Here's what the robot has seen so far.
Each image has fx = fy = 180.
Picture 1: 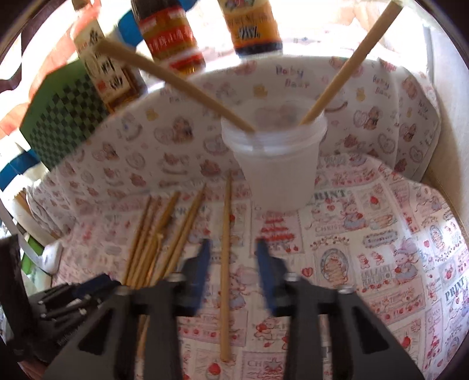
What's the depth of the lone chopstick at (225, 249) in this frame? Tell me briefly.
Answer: Close to 0.178 meters.
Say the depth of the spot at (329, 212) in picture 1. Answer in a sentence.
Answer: I'd say 0.174 meters.
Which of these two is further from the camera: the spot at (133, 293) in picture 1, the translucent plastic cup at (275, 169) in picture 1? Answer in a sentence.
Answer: It would be the translucent plastic cup at (275, 169) in picture 1.
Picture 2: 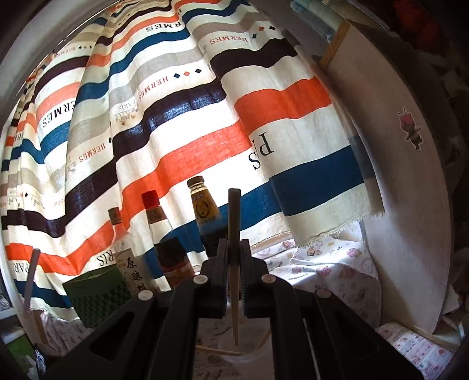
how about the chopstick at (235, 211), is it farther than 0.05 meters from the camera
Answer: Yep.
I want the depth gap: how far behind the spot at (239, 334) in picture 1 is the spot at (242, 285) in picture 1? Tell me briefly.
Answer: Approximately 0.031 meters.
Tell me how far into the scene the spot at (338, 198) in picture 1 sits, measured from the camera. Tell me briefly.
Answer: Depth: 0.181 meters.
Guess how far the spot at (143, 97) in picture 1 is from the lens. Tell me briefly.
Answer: Close to 0.180 meters.
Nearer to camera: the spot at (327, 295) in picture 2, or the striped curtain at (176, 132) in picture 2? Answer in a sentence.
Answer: The spot at (327, 295) in picture 2 is closer to the camera.
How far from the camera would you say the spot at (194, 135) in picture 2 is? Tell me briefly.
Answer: 0.338 meters, roughly.
